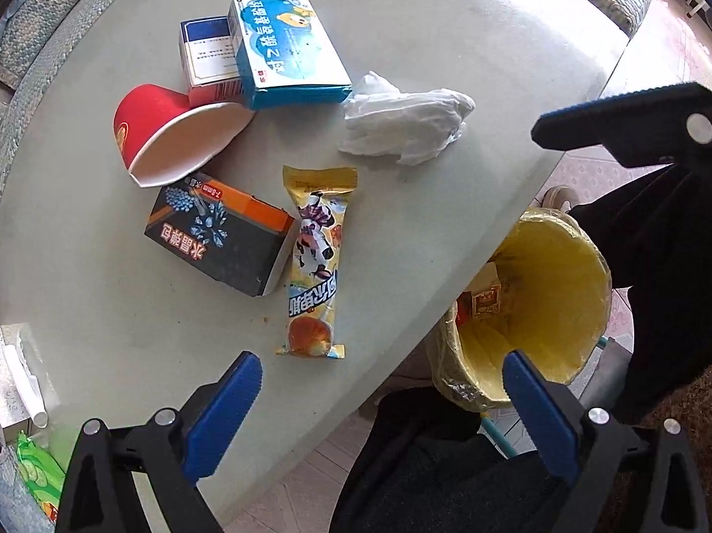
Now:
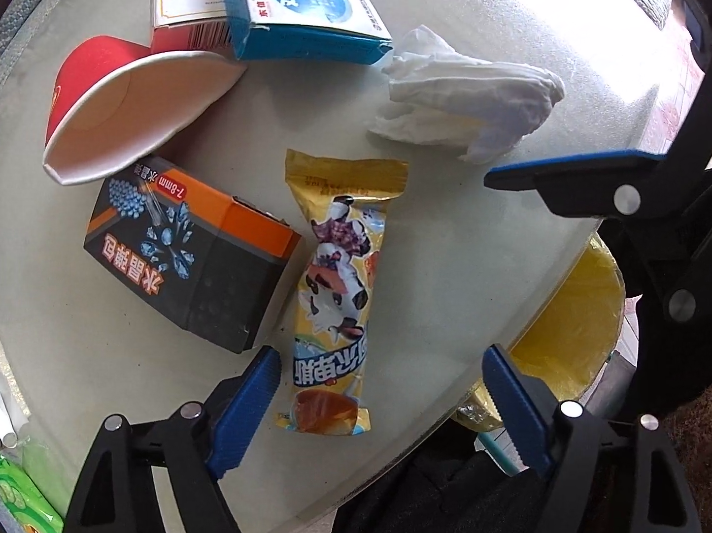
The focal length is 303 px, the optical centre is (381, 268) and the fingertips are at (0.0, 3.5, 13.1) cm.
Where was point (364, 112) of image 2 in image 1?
[338, 136]
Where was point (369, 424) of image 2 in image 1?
[343, 354]
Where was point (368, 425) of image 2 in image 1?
[342, 355]
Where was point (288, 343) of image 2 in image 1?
[286, 289]
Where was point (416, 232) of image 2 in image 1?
[371, 215]
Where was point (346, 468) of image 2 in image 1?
[329, 398]
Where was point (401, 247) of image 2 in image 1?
[361, 225]
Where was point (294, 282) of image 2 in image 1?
[291, 248]
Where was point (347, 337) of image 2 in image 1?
[320, 278]
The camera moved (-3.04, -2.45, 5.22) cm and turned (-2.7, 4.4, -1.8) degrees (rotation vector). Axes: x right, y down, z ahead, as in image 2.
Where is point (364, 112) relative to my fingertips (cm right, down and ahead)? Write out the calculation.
Match in image 1: (338, 136)
Lens distortion: significant, but it mostly cancels in the depth
Corrected for the turn = (338, 136) rotated by (2.7, -4.4, 1.8) degrees = (317, 115)
Disparity in x = 317 − 364 = -47 px
Pixels from centre = 317 − 381 = -64 px
Depth = (focal length × move right − pixels from centre × move ahead) / disparity = (303 × (-3.04) − (-64) × 5.22) / (-47) = (-921.12 − (-334.08)) / (-47) = -587.04 / (-47) = 12.5 cm
Right of the camera ≈ -0.8 cm
Down from the camera ≈ -7.1 cm
From the fingertips = (right, down, depth) − fingertips = (-0.8, -7.1, 12.5) − (0.0, 3.5, 13.1) = (-0.8, -10.6, -0.6) cm
Is that point where the fingertips would close? no
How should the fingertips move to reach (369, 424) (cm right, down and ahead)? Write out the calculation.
Match in image 1: (343, 354)
Lens distortion: too large to triangulate
Depth by eye ≈ 11.4 cm
Right of the camera ≈ -0.5 cm
Down from the camera ≈ 6.5 cm
From the fingertips = (right, down, depth) − fingertips = (-0.5, 6.5, 11.4) − (0.0, 3.5, 13.1) = (-0.5, 3.0, -1.7) cm
Is that point where the fingertips would close? no
